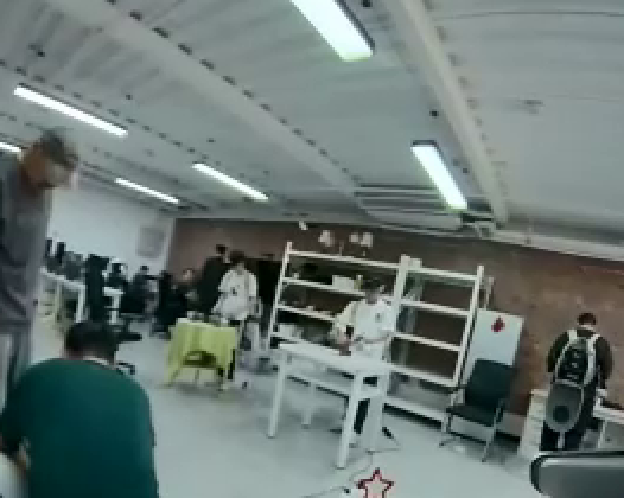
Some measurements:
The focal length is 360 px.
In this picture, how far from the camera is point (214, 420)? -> about 288.8 centimeters
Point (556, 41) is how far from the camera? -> about 167.8 centimeters
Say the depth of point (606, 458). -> about 14.3 centimeters
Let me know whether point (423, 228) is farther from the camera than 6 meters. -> no
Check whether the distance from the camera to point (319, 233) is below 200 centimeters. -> no
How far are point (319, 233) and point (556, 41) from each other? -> about 402.2 centimeters
